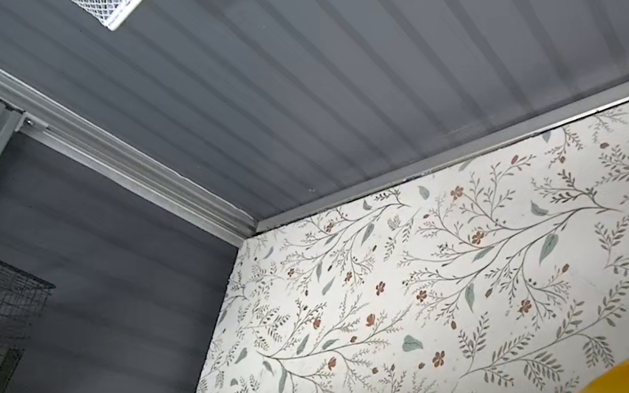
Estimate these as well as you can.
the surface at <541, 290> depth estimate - 43 cm
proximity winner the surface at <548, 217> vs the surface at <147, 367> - the surface at <548, 217>
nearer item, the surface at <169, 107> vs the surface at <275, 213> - the surface at <169, 107>
